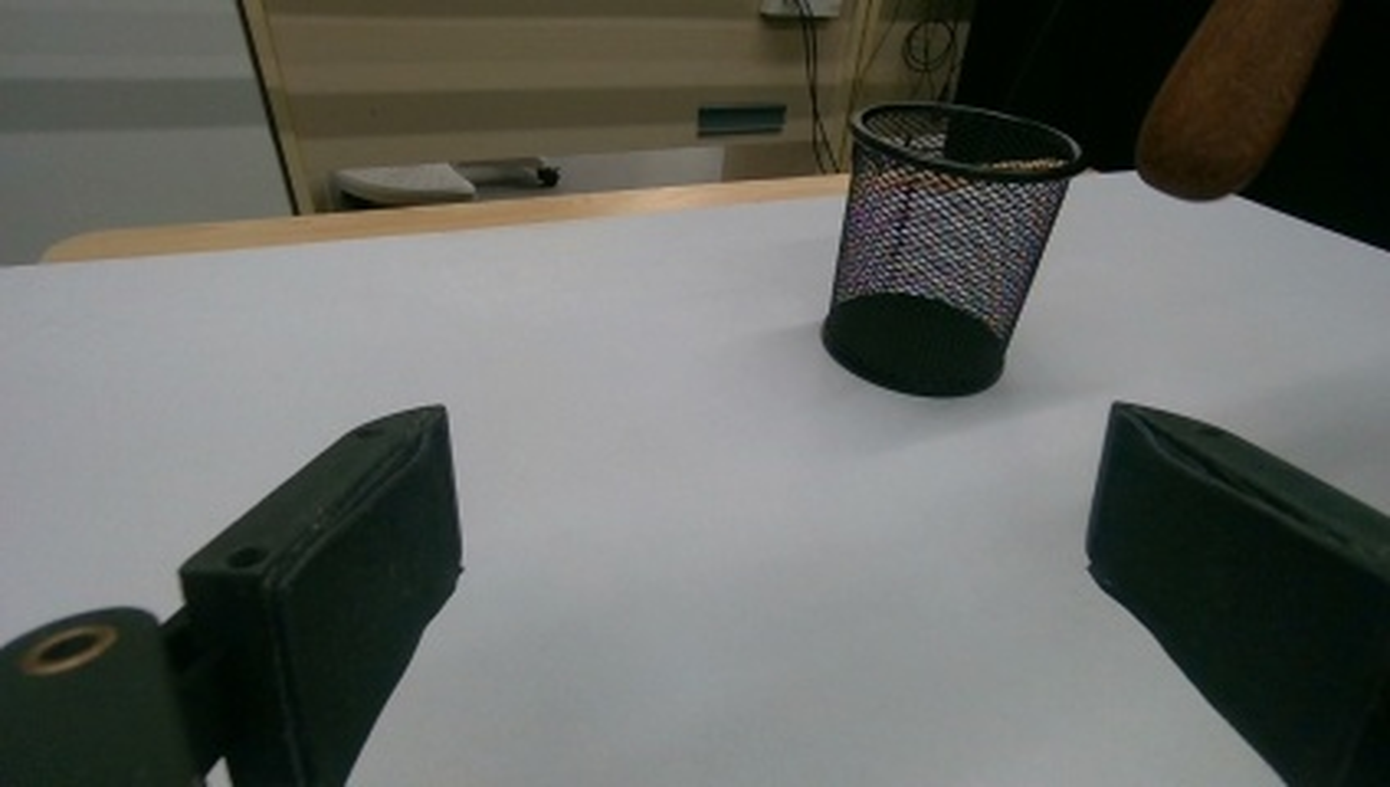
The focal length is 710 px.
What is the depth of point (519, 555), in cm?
21.5
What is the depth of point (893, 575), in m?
0.218
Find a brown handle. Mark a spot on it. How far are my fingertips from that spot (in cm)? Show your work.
Where the fingertips would meet: at (756, 441), depth ≈ 11.4 cm
Brown handle: at (1237, 77), depth ≈ 16.8 cm
Forward = object depth − fingertip depth = 16.8 − 11.4 = 5.4 cm
Right of the fingertips ≈ 11.9 cm
Down from the fingertips ≈ -8.3 cm
Distance = √(forward² + right² + down²) = √(5.4² + 11.9² + (-8.3)²) = 15.5 cm
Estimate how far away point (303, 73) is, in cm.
120.7
